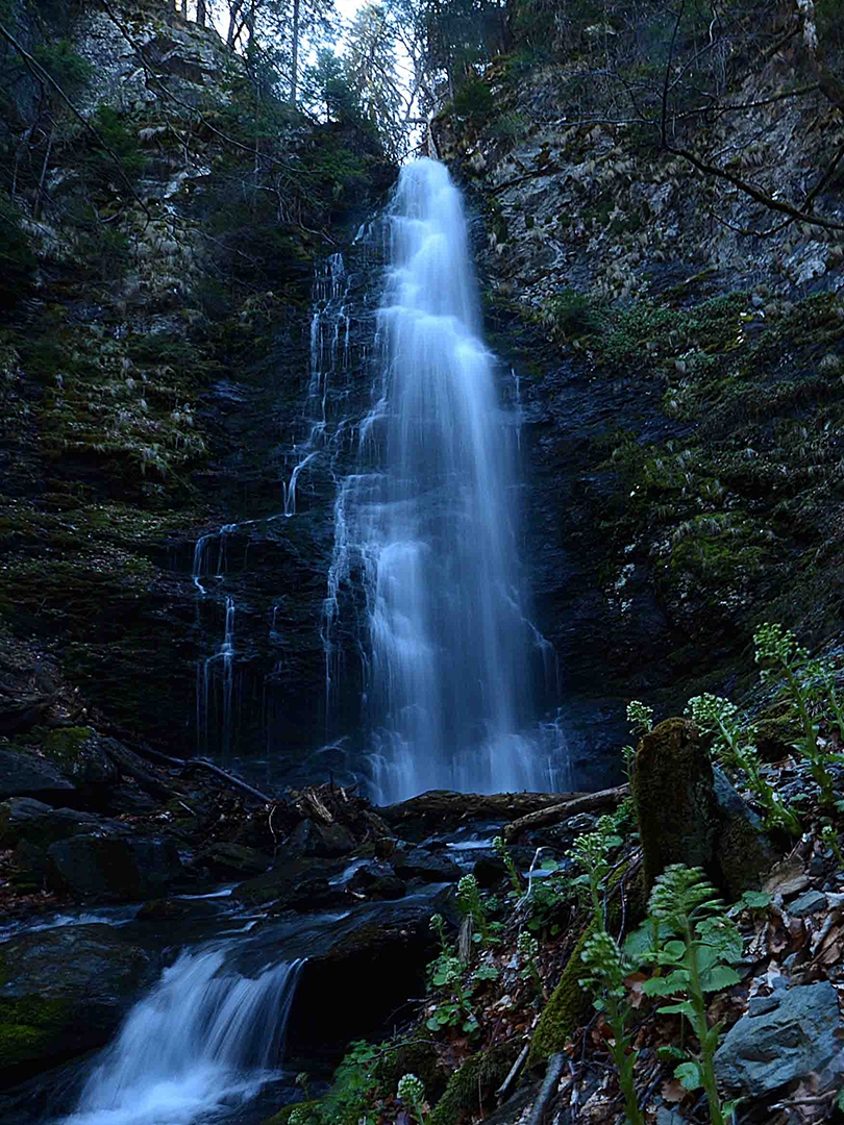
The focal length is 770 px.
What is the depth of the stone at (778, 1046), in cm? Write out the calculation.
Edge pixels: (719, 1047), (837, 1047)
True size ≈ 26.9 cm
Size in the image = 837 − 719 = 118 px
Distance = focal length × true size / size in the image = 770 × 26.9 / 118 = 175.5 cm
